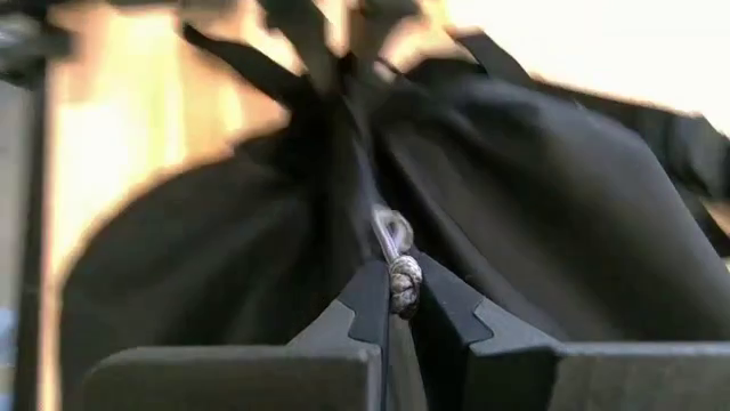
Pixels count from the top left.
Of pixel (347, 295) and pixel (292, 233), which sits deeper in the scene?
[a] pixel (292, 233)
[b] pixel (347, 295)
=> [a] pixel (292, 233)
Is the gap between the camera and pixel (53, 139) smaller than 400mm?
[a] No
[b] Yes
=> [b] Yes
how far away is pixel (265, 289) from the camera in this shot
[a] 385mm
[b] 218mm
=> [b] 218mm
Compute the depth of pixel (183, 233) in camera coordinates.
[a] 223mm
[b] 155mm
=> [a] 223mm
